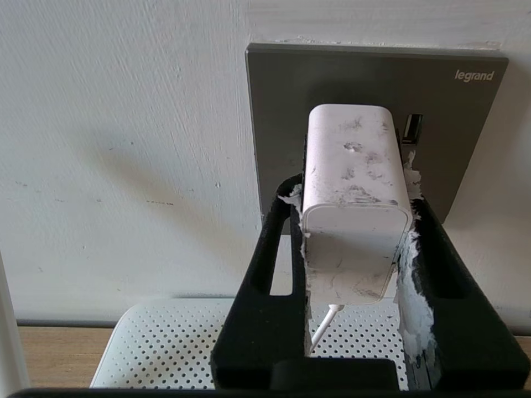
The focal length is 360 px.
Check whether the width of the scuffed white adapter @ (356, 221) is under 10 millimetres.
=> nope
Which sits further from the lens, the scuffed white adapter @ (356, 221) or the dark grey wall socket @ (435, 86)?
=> dark grey wall socket
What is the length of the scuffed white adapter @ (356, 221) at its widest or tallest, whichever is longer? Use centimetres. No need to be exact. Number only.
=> 7
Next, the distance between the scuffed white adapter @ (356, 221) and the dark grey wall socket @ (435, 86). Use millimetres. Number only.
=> 59
